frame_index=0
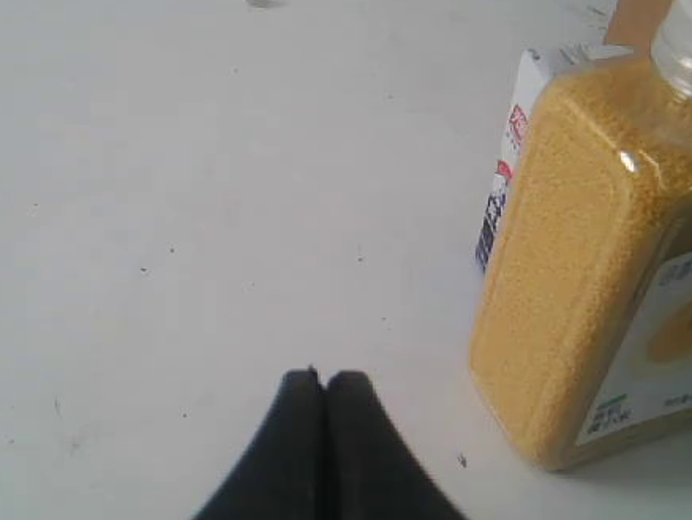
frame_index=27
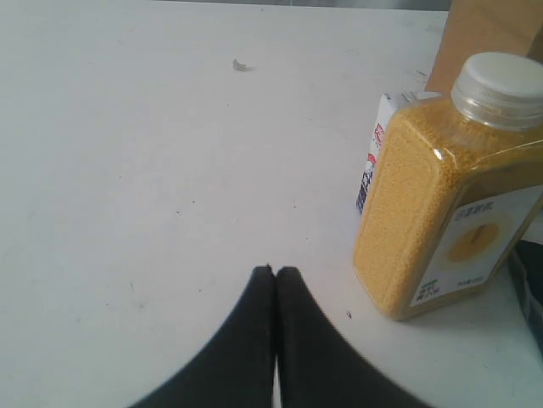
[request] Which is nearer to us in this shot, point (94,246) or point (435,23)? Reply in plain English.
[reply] When point (94,246) and point (435,23) are compared by distance to the camera, the closer is point (94,246).
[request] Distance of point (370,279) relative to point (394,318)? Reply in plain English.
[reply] The Euclidean distance from point (394,318) to point (370,279) measures 27mm.
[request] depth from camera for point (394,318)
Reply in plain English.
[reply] From the look of it, point (394,318) is 257mm from the camera.
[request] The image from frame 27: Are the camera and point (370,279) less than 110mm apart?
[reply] No
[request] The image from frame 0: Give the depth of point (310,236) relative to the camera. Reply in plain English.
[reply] Looking through the camera, point (310,236) is about 344mm away.
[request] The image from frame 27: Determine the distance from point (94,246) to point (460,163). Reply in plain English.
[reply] As the crow flies, point (94,246) to point (460,163) is 240mm.
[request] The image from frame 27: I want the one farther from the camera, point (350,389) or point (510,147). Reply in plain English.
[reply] Looking at point (350,389) and point (510,147), the one further back is point (510,147).
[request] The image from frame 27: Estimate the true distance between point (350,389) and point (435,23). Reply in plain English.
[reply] From point (350,389) to point (435,23) it is 684mm.
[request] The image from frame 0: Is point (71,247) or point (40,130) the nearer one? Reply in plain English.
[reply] Of point (71,247) and point (40,130), nearest the camera position is point (71,247).
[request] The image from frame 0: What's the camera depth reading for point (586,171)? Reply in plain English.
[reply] Point (586,171) has a depth from the camera of 201mm.
